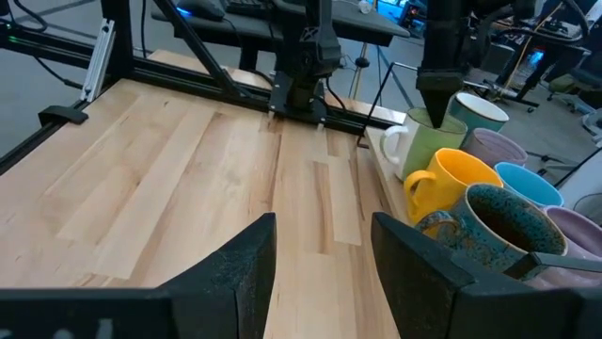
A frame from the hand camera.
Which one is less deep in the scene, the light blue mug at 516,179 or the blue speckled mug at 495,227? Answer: blue speckled mug
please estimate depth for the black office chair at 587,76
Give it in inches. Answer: 164.8
